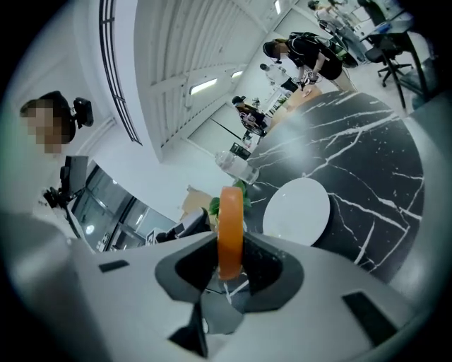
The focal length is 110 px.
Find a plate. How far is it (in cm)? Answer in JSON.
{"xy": [297, 210], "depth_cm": 17.9}
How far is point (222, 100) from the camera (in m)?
4.648
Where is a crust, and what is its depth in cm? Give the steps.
Position in the image: (231, 227)
Endpoints: (217, 233), (243, 233)
Apparent size = 243 - 217 = 26 px
Physical size: about 2.3 cm
Depth = focal length * physical size / apparent size = 110 * 2.3 / 26 = 9.7 cm
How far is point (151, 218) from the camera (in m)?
2.573
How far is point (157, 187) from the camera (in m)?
2.667
